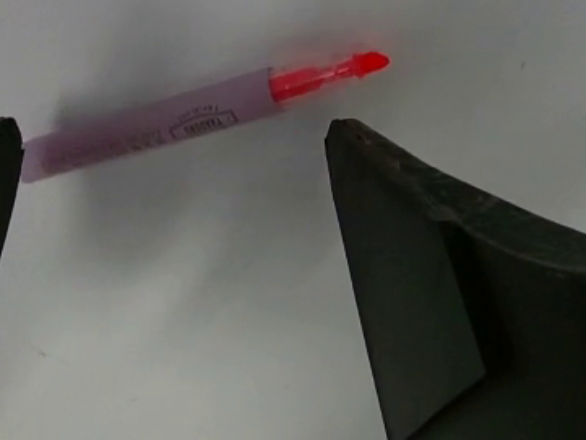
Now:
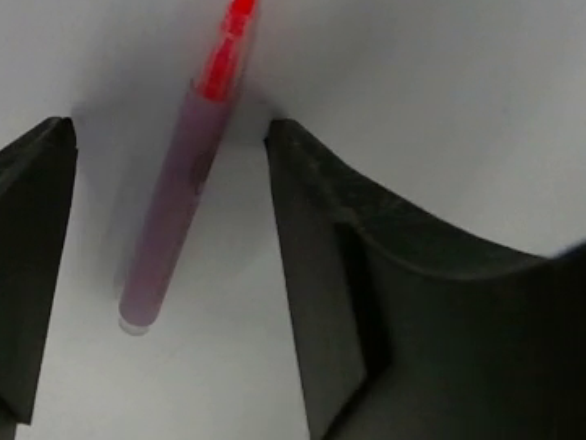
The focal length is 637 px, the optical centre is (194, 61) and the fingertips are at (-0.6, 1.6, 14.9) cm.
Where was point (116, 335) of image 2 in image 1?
[145, 326]
